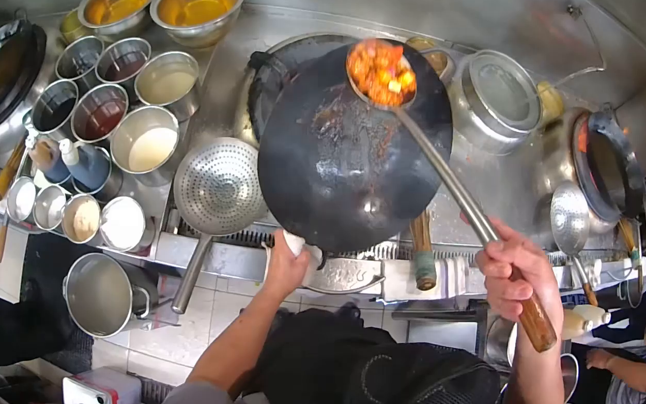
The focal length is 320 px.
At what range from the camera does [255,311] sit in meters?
0.517

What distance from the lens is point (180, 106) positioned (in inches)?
30.82

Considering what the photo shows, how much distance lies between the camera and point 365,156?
2.422 ft

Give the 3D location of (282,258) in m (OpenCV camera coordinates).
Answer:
(-0.073, 0.104, 0.577)

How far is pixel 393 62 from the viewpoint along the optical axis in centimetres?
48.9

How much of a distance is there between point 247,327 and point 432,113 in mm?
572

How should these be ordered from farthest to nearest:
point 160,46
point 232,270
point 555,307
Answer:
point 160,46 > point 232,270 > point 555,307

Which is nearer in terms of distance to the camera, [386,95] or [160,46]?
[386,95]

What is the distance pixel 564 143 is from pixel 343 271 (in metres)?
0.988

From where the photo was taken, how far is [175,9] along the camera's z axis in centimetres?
78.9

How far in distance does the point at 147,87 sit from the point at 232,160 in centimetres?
30.9

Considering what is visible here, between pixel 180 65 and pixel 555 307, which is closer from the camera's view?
pixel 555 307

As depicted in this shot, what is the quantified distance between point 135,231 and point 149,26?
67.8 centimetres

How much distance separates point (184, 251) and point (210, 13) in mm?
731

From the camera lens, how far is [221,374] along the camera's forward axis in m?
0.403

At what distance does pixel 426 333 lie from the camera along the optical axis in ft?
4.133

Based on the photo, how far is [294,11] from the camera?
3.307ft

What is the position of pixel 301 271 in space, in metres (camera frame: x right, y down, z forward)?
(-0.039, 0.129, 0.580)

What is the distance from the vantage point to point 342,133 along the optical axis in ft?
2.301

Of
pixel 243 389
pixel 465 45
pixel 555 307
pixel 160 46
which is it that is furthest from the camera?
pixel 465 45

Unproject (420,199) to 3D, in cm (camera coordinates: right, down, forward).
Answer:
(23.2, -0.3, 73.5)

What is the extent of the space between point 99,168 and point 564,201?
142.9cm

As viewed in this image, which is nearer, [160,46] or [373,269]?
[373,269]
